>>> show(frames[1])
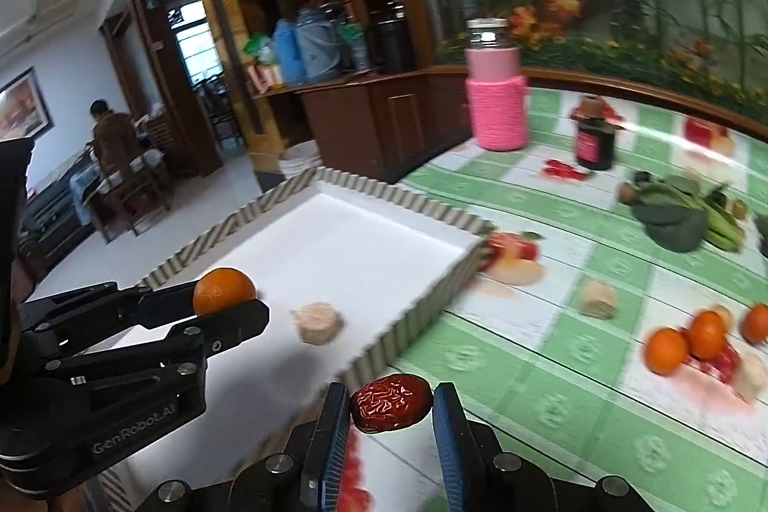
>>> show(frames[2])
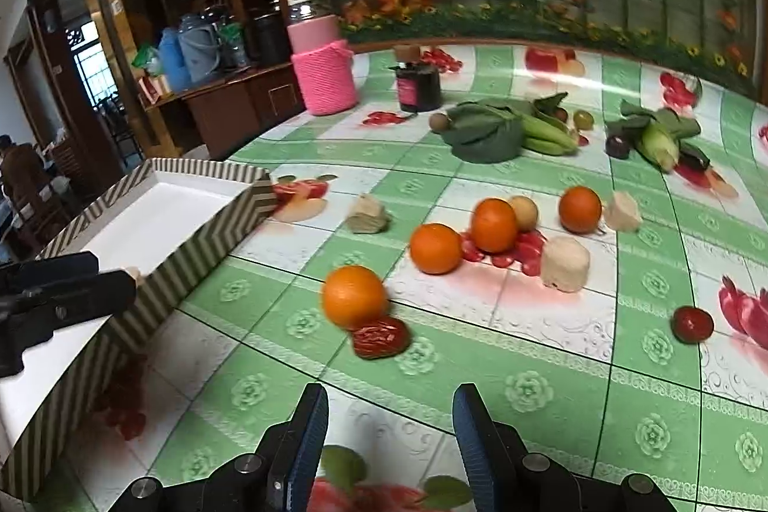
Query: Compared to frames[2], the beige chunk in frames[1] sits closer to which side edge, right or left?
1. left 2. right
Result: 1.
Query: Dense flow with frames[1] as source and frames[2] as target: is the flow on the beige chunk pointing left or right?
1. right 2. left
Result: 1.
